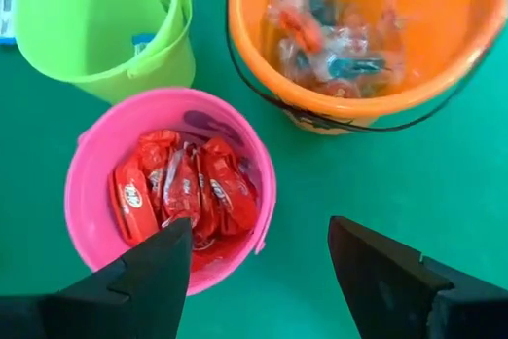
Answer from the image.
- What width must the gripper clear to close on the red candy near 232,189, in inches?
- Something like 1.1 in.
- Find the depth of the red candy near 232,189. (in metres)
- Depth: 0.258 m.
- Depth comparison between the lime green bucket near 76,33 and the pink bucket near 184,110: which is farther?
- The lime green bucket is the farther one.
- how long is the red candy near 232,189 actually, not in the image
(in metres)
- Somewhere around 0.083 m.
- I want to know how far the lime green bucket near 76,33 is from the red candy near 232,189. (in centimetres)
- The distance is about 23.8 cm.
